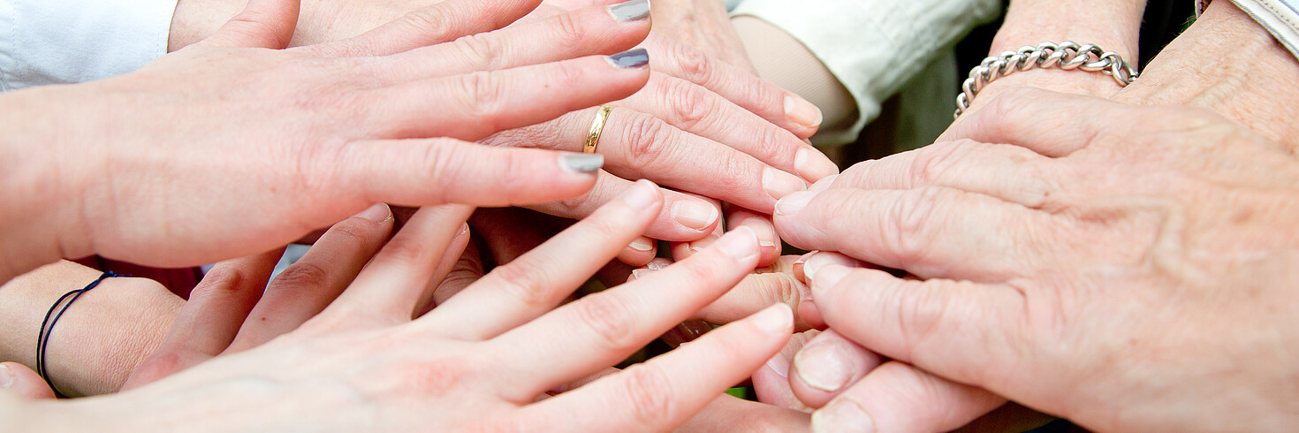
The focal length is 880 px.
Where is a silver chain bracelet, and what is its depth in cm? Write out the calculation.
Location: (1044, 61)
Opposite edges: (965, 79), (1121, 56)
Size in pixels = sqrt((1121 - 965)^2 + (79 - 56)^2) = 158 px
Physical size ≈ 5.7 cm
Depth = focal length * physical size / size in pixels = 880 * 5.7 / 158 = 31.7 cm
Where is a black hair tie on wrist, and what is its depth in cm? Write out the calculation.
Location: (51, 325)
Opposite edges: (36, 374), (108, 270)
Size in pixels = sqrt((108 - 36)^2 + (374 - 270)^2) = 126 px
Physical size ≈ 4.7 cm
Depth = focal length * physical size / size in pixels = 880 * 4.7 / 126 = 32.8 cm
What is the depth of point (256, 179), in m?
0.21
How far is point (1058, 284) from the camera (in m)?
0.21
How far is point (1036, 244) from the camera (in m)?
0.22
